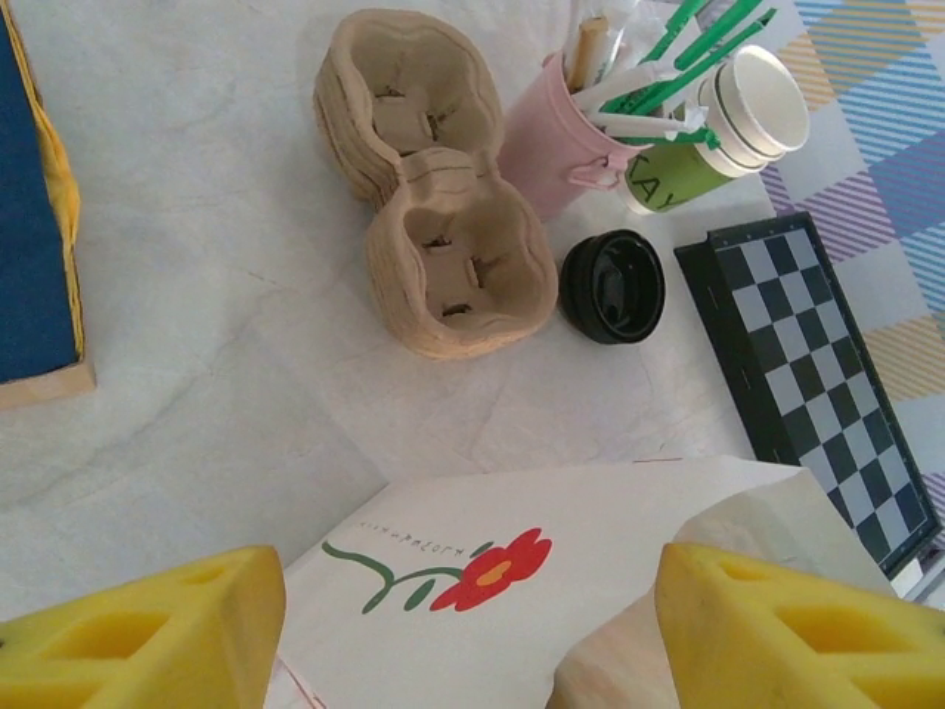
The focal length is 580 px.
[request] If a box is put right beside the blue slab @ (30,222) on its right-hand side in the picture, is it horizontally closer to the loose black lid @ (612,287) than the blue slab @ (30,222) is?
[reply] yes
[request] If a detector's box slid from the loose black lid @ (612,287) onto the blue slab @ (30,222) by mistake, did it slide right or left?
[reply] left
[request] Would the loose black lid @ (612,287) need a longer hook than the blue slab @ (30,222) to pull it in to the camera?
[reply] yes
